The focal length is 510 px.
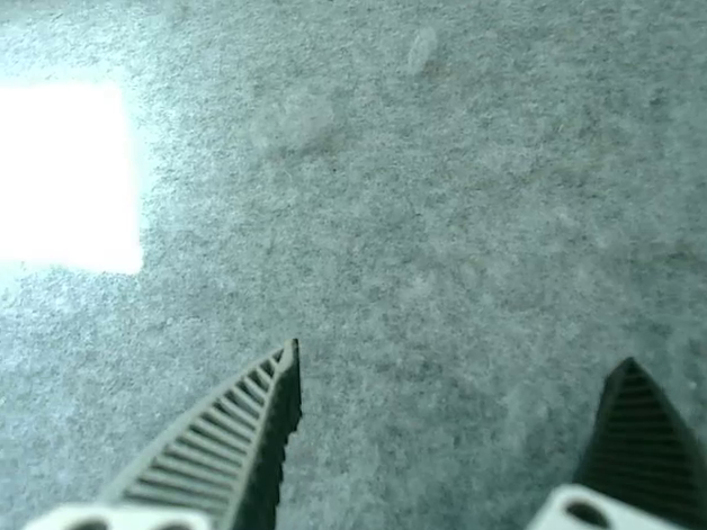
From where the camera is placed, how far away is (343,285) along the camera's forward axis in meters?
0.202

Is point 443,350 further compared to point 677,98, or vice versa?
point 677,98

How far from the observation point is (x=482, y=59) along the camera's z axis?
248mm

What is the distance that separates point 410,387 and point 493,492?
4.1 centimetres

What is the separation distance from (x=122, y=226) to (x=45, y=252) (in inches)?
1.57

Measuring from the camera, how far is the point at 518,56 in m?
0.243

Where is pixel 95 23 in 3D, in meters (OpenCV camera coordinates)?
(-0.171, -0.160, 0.339)

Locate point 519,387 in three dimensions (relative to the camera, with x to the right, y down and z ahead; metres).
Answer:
(0.055, 0.041, 0.169)

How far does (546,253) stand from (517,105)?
77 millimetres

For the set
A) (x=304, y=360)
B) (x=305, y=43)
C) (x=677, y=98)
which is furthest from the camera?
(x=305, y=43)

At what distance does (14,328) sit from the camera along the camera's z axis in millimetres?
228

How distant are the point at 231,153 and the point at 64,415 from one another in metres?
0.136

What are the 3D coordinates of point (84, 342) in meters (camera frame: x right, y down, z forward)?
(-0.113, 0.033, 0.215)

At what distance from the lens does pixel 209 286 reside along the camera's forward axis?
8.49 inches

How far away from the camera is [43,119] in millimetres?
299

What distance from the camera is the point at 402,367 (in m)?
0.181

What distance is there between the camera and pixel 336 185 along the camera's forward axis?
22.8cm

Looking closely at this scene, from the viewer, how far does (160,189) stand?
250mm

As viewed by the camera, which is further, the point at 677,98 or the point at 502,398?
the point at 677,98

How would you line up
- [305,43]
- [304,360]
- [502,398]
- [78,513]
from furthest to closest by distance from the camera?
[305,43] → [304,360] → [502,398] → [78,513]

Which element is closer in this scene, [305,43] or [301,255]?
[301,255]

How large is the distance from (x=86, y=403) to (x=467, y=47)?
235 mm

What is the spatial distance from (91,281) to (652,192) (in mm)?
237
